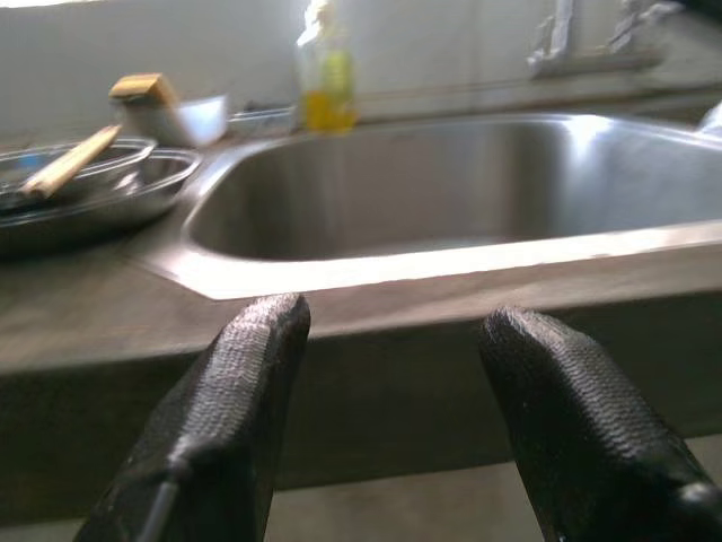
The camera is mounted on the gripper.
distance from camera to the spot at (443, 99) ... 69.5 cm
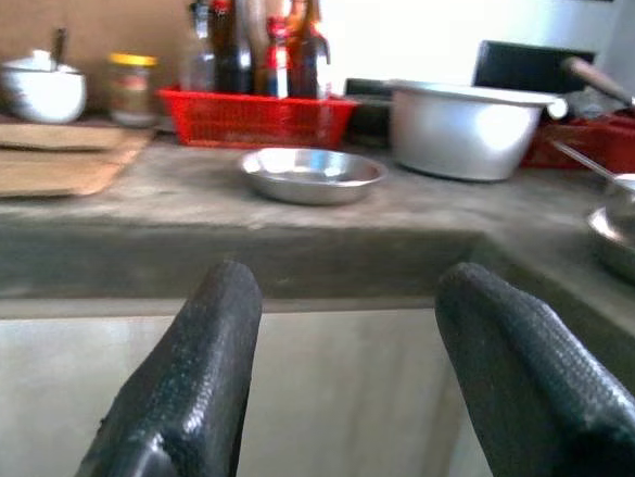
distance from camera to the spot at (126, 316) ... 41.4 cm
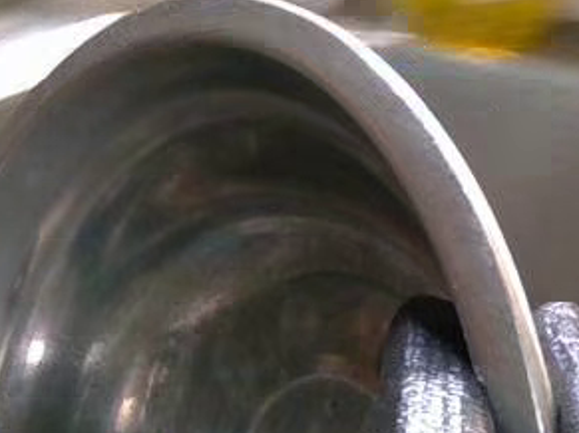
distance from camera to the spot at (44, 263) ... 17.1 cm
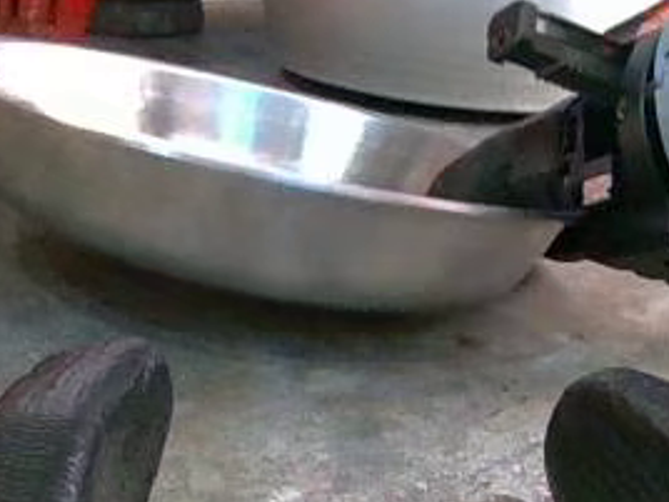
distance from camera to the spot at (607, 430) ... 9.5 cm
